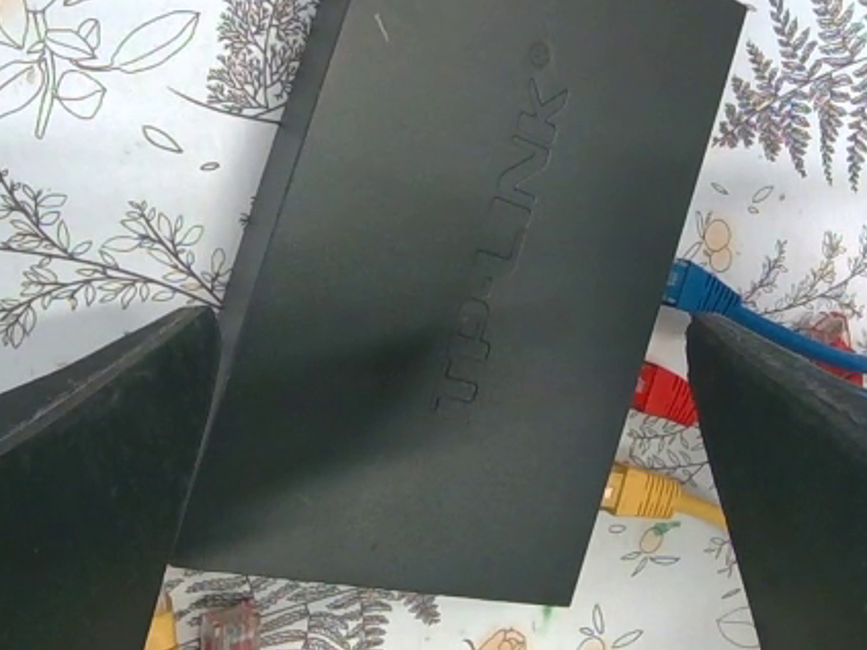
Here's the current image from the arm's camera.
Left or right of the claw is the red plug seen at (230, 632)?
left
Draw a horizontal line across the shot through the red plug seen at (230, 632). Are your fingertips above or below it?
above
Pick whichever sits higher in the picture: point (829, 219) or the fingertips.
point (829, 219)
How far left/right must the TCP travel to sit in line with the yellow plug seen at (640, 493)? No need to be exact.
5 centimeters right
